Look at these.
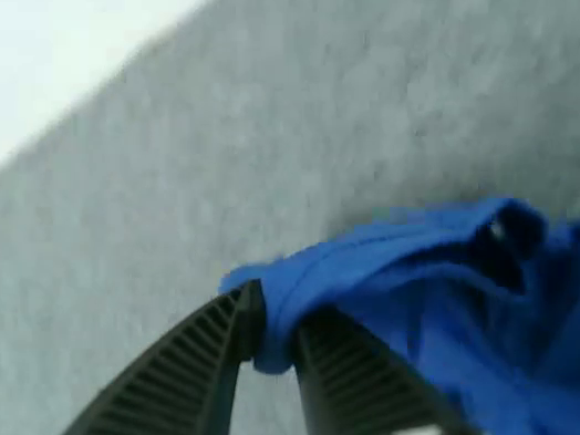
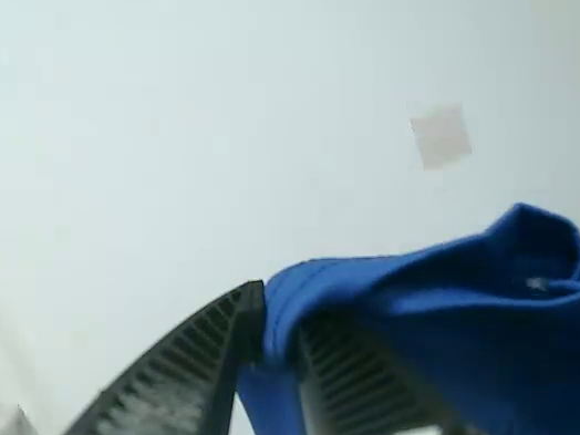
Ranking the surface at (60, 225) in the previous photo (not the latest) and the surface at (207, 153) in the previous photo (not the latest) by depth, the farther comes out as the surface at (60, 225) in the previous photo (not the latest).
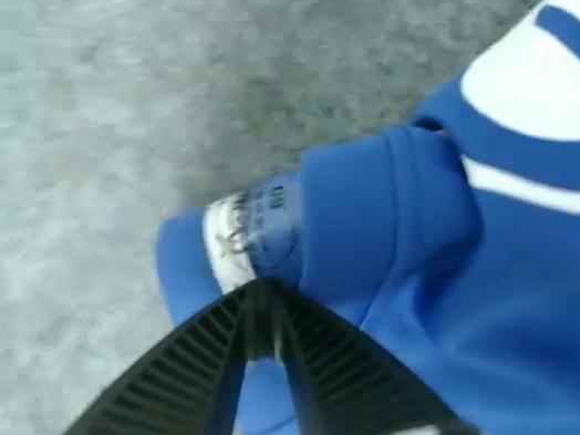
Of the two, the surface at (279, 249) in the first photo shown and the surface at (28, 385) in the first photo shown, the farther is the surface at (28, 385) in the first photo shown.
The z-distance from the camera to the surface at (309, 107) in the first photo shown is 12.2 inches.
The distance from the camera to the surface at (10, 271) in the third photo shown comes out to 6.4 inches.
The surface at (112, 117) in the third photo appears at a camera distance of 5.8 inches.
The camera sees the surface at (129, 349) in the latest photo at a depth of 6.4 inches.
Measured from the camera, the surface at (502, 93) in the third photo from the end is 9.9 inches away.
